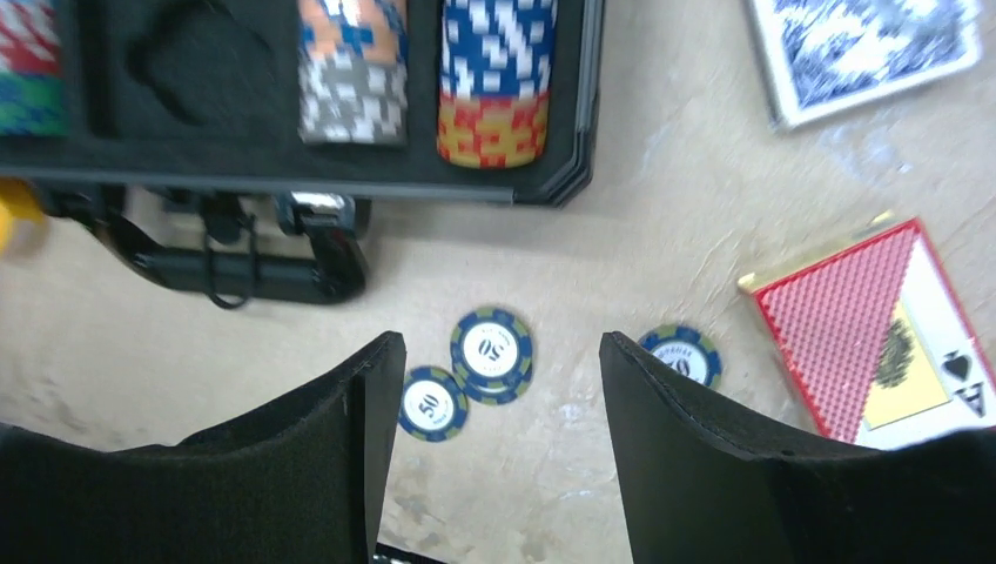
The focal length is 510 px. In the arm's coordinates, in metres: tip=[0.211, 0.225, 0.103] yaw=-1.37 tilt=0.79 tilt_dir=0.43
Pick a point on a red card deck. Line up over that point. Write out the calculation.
Red card deck: at (875, 330)
Going straight down, the gripper lands at: (549, 298)
Error right in the picture ≈ 0.130 m
Error up in the picture ≈ -0.006 m
Picture right, in the arm's axes = (cos(yaw), sin(yaw)) = (cos(-1.37), sin(-1.37)) = (0.199, -0.980)
Picture up, in the arm's axes = (-sin(yaw), cos(yaw)) = (0.980, 0.199)
Move = error right × picture right + error up × picture up = 0.130 × (0.199, -0.980) + (-0.006) × (0.980, 0.199) = (0.020, -0.129) m
Goal = tip + move = (0.211, 0.225) + (0.020, -0.129) = (0.231, 0.096) m
Length of the move = √(0.020² + (-0.129)²) = 0.131 m
Lined up before the move (within 0.02 m)? 0.131 ≥ 0.02, so no
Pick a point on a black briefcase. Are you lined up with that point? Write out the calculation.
Black briefcase: at (583, 129)
Going straight down, the gripper lands at: (549, 298)
Error right in the picture ≈ 0.019 m
Error up in the picture ≈ 0.067 m
Picture right, in the arm's axes = (cos(yaw), sin(yaw)) = (cos(-1.37), sin(-1.37)) = (0.199, -0.980)
Picture up, in the arm's axes = (-sin(yaw), cos(yaw)) = (0.980, 0.199)
Move = error right × picture right + error up × picture up = 0.019 × (0.199, -0.980) + 0.067 × (0.980, 0.199) = (0.069, -0.005) m
Goal = tip + move = (0.211, 0.225) + (0.069, -0.005) = (0.280, 0.220) m
Length of the move = √(0.069² + (-0.005)²) = 0.069 m
Lined up (within 0.02 m)? 0.069 ≥ 0.02, so no
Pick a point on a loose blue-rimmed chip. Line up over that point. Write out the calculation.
Loose blue-rimmed chip: at (490, 349)
Going straight down, the gripper lands at: (549, 298)
Error right in the picture ≈ -0.028 m
Error up in the picture ≈ -0.025 m
Picture right, in the arm's axes = (cos(yaw), sin(yaw)) = (cos(-1.37), sin(-1.37)) = (0.199, -0.980)
Picture up, in the arm's axes = (-sin(yaw), cos(yaw)) = (0.980, 0.199)
Move = error right × picture right + error up × picture up = -0.028 × (0.199, -0.980) + (-0.025) × (0.980, 0.199) = (-0.030, 0.022) m
Goal = tip + move = (0.211, 0.225) + (-0.030, 0.022) = (0.181, 0.247) m
Length of the move = √((-0.030)² + 0.022²) = 0.037 m
Lined up before the move (within 0.02 m)? 0.037 ≥ 0.02, so no
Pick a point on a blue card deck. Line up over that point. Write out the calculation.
Blue card deck: at (862, 42)
Going straight down, the gripper lands at: (549, 298)
Error right in the picture ≈ 0.116 m
Error up in the picture ≈ 0.100 m
Picture right, in the arm's axes = (cos(yaw), sin(yaw)) = (cos(-1.37), sin(-1.37)) = (0.199, -0.980)
Picture up, in the arm's axes = (-sin(yaw), cos(yaw)) = (0.980, 0.199)
Move = error right × picture right + error up × picture up = 0.116 × (0.199, -0.980) + 0.100 × (0.980, 0.199) = (0.121, -0.094) m
Goal = tip + move = (0.211, 0.225) + (0.121, -0.094) = (0.332, 0.131) m
Length of the move = √(0.121² + (-0.094)²) = 0.153 m
Lined up before the move (within 0.02 m)? 0.153 ≥ 0.02, so no
